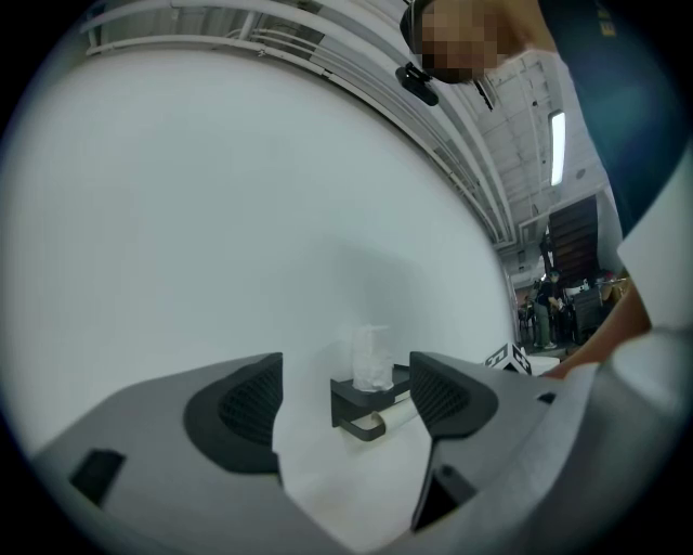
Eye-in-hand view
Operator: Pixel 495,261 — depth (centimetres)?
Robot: It's 205.1 cm away.
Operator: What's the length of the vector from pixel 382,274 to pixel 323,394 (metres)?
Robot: I'd say 0.300 m.
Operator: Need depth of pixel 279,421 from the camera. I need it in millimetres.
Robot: The camera is 196 mm from pixel 279,421.
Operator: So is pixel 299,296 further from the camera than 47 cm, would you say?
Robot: no
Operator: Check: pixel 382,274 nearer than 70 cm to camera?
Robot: yes
